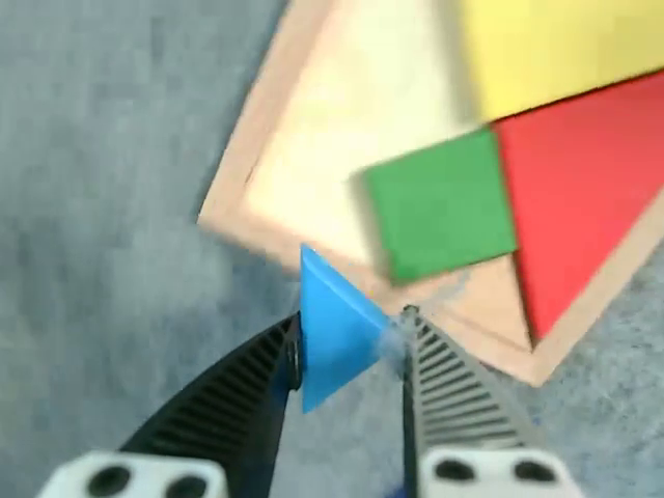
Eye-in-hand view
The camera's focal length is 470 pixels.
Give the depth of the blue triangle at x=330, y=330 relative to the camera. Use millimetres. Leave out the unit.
120
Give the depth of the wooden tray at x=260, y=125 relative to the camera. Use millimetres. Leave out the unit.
129
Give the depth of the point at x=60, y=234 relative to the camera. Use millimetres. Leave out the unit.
158
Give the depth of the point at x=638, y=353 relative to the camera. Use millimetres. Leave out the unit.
154
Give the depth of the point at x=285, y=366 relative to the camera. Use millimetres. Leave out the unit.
113
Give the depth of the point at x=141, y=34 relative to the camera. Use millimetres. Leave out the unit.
131
